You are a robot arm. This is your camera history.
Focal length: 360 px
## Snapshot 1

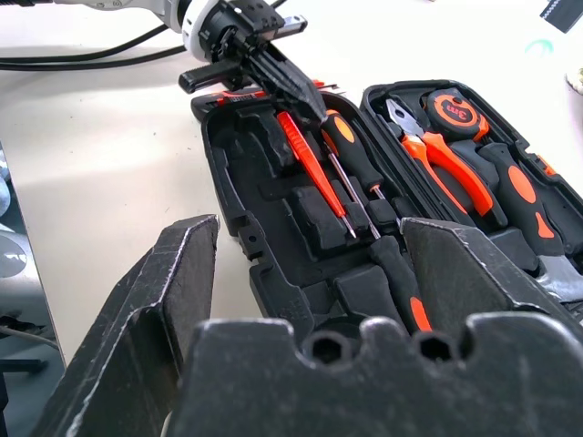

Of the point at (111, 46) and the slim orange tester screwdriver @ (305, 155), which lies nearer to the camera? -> the slim orange tester screwdriver @ (305, 155)
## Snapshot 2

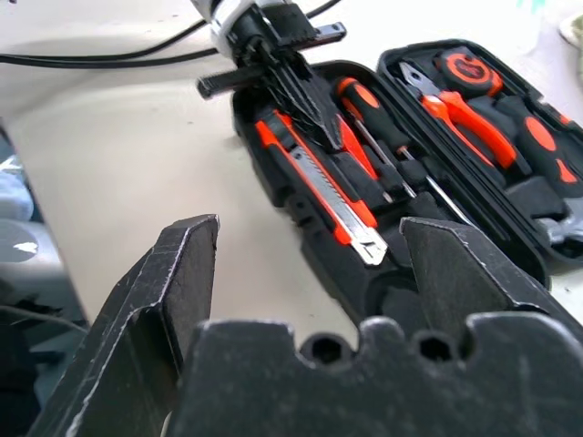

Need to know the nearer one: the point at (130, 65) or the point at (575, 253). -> the point at (575, 253)
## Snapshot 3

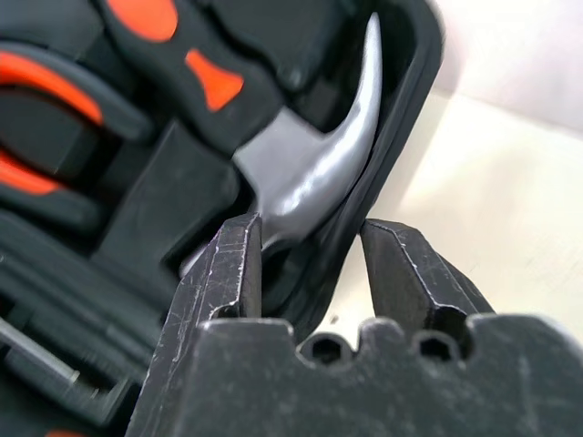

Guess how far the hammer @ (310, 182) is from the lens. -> 10.4 cm
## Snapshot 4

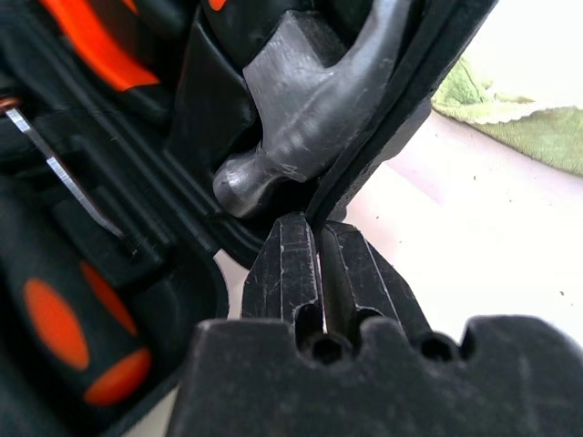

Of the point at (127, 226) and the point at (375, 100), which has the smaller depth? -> the point at (375, 100)
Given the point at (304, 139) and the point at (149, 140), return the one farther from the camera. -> the point at (149, 140)
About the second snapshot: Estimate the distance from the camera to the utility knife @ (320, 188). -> 24.4 cm
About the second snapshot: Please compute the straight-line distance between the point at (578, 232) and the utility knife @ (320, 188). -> 18.8 cm
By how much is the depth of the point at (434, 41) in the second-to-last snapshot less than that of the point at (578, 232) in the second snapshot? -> 13.9 cm
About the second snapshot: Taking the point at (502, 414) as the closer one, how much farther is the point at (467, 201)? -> 21.7 cm
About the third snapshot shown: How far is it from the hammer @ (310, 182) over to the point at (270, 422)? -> 7.6 cm
